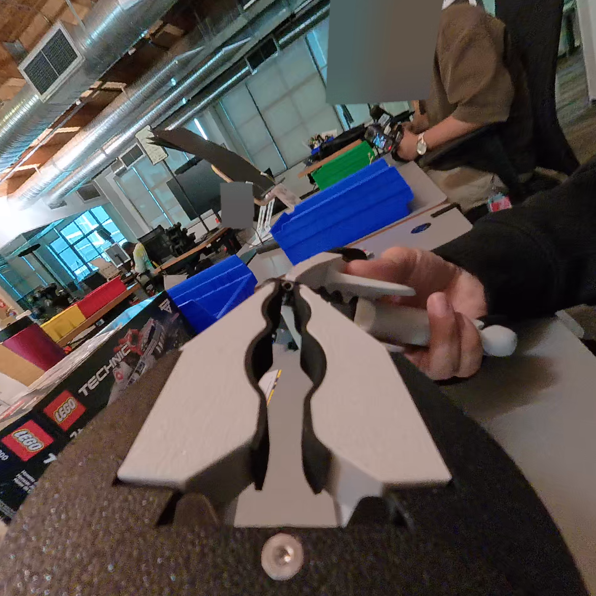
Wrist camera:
Less than 10 cm between the lens and the small black pin seen at <288, 286>?
Answer: no
Would you say the grey table seen at <546, 436> is behind pixel <245, 324>, depth-wise, from the camera's view?
Answer: yes
in the picture how much farther away pixel <296, 241> is than pixel <543, 442>
(in cm)
Answer: 55.3 cm
